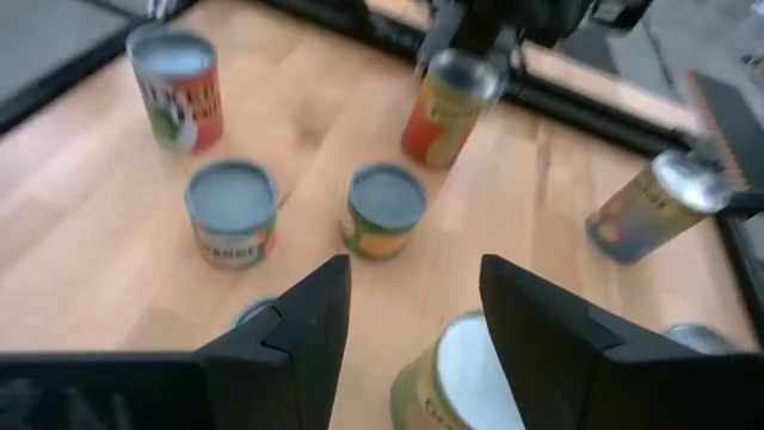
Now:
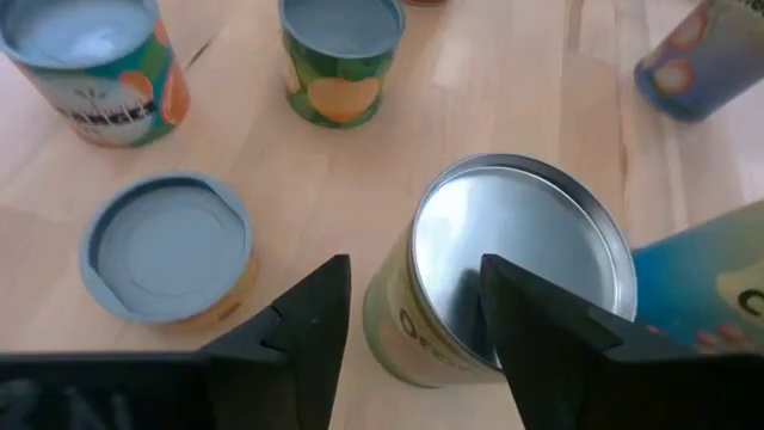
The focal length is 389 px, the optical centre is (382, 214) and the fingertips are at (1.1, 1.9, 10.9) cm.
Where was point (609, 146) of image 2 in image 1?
[568, 278]
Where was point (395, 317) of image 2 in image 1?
[422, 403]
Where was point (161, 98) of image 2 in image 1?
[268, 240]
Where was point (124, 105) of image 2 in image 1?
[247, 246]
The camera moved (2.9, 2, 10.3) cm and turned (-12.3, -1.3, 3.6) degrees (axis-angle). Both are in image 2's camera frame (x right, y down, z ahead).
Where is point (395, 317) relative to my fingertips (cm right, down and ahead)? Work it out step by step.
Match in image 1: (422, 403)
Lens distortion: small
Corrected for the turn = (422, 403) rotated by (12.3, 1.3, -3.6) degrees = (436, 306)
Shift in x = 436 - 395 = 41 px
Pixels from centre = 436 - 382 = 54 px
Depth = (focal length * move right - pixels from centre * move ahead) / shift = (389 * 2.9 - 54 * 10.3) / 41 = (1128.1 - 556.2) / 41 = 571.9 / 41 = 13.9 cm
Right of the camera = (x - centre x) * depth / focal length = (395 - 382) * 13.9 / 389 = 0.5 cm
Down from the camera = (y - centre y) * depth / focal length = (317 - 214) * 13.9 / 389 = 3.7 cm
Offset = (right, down, depth) - fingertips = (0.5, 3.7, 13.9) - (1.1, 1.9, 10.9) = (-0.6, 1.8, 3.0) cm
Between the fingers? no
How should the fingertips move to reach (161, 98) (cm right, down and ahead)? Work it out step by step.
Match in image 1: (268, 240)
Lens distortion: small
Corrected for the turn = (268, 240) rotated by (12.3, 1.3, -3.6) degrees = (276, 163)
Shift in x = 276 - 161 = 115 px
Pixels from centre = 276 - 382 = -106 px
Depth = (focal length * move right - pixels from centre * move ahead) / shift = (389 * 2.9 - (-106) * 10.3) / 115 = (1128.1 - (-1091.8)) / 115 = 2219.9 / 115 = 19.3 cm
Right of the camera = (x - centre x) * depth / focal length = (161 - 382) * 19.3 / 389 = -11.0 cm
Down from the camera = (y - centre y) * depth / focal length = (98 - 214) * 19.3 / 389 = -5.8 cm
Offset = (right, down, depth) - fingertips = (-11.0, -5.8, 19.3) - (1.1, 1.9, 10.9) = (-12.1, -7.7, 8.4) cm
Between the fingers? no
